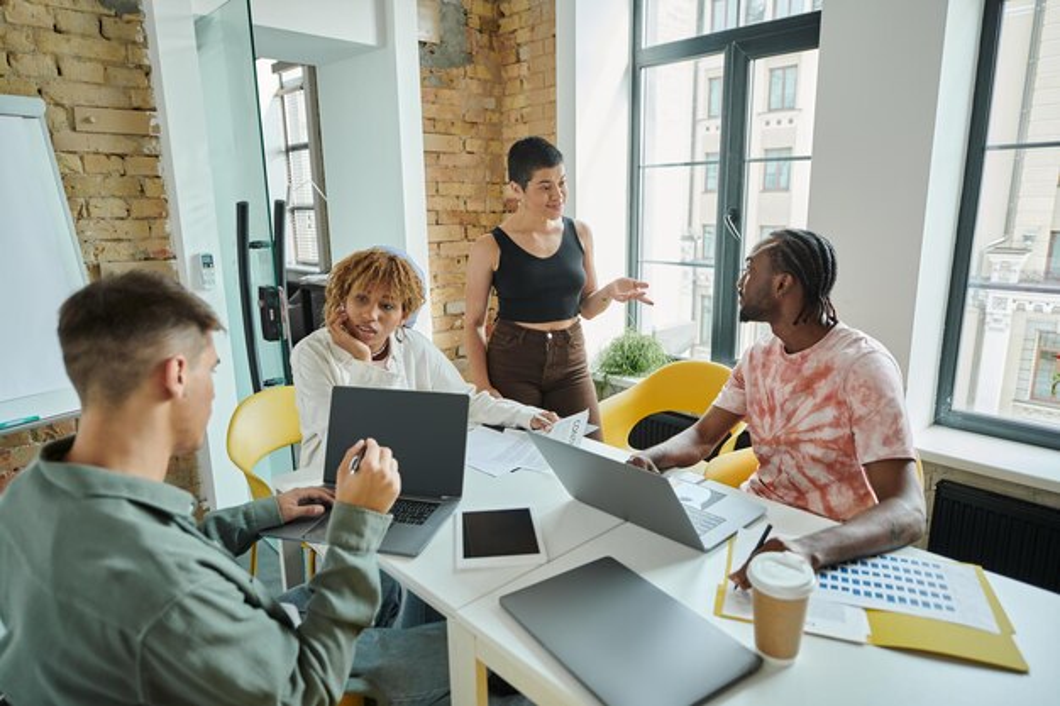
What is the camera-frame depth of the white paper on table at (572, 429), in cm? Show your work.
Opposite edges: (546, 434), (589, 412)
Physical size parallel to the image plane ≈ 13.1 cm
Apparent size = √((589 - 546)² + (434 - 412)²) = 48 px
Focal length ≈ 680 px
Depth = focal length × physical size / apparent size = 680 × 13.1 / 48 = 185.6 cm
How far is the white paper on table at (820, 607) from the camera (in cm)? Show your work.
Opposite edges: (717, 586), (868, 621)
Physical size parallel to the image plane ≈ 24.7 cm
Apparent size = √((868 - 717)² + (621 - 586)²) = 155 px
Depth = focal length × physical size / apparent size = 680 × 24.7 / 155 = 108.4 cm
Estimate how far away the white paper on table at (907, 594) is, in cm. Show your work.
Opposite edges: (816, 576), (992, 609)
Physical size parallel to the image plane ≈ 30.4 cm
Apparent size = √((992 - 816)² + (609 - 576)²) = 179 px
Depth = focal length × physical size / apparent size = 680 × 30.4 / 179 = 115.5 cm
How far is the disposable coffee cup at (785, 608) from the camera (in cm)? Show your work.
Opposite edges: (777, 551), (790, 663)
Physical size parallel to the image plane ≈ 16.3 cm
Apparent size = √((790 - 777)² + (663 - 551)²) = 113 px
Depth = focal length × physical size / apparent size = 680 × 16.3 / 113 = 98.1 cm
